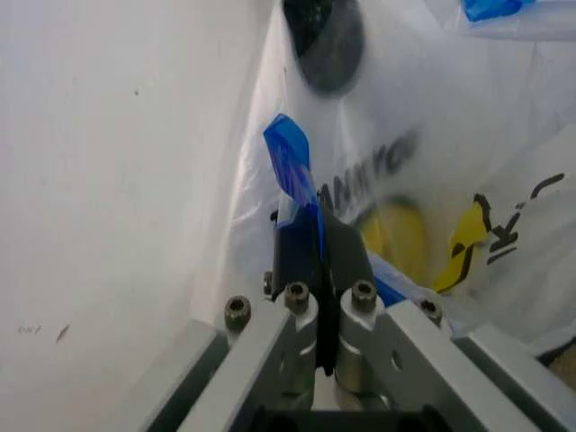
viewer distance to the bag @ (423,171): 26.8 cm.
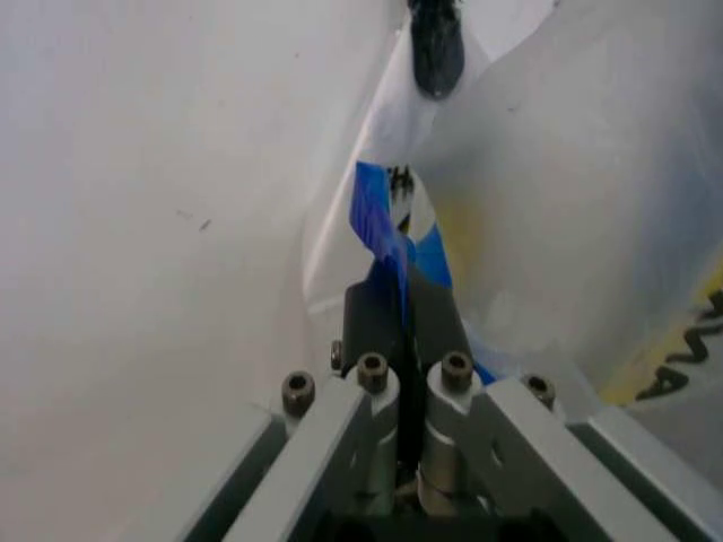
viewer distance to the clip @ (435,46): 35.7 cm.
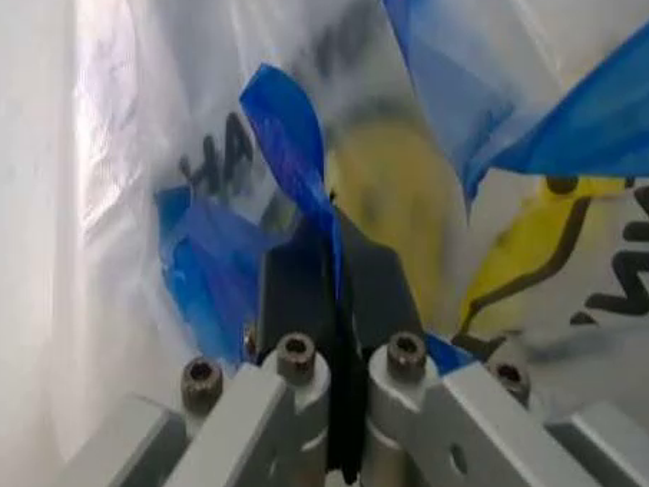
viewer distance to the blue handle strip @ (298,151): 11.6 cm.
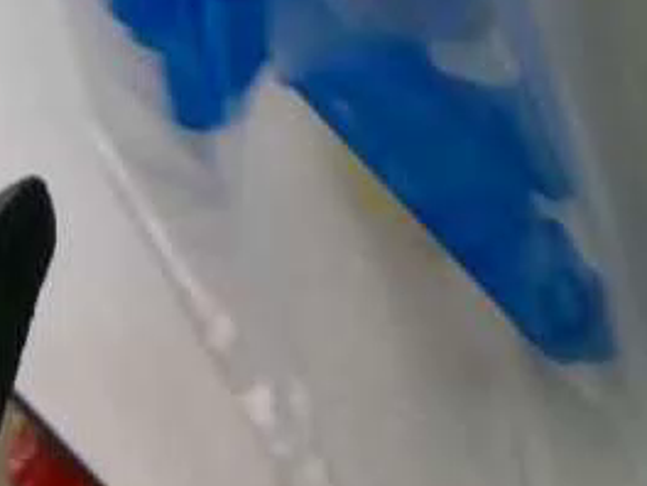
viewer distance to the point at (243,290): 47.8 cm.
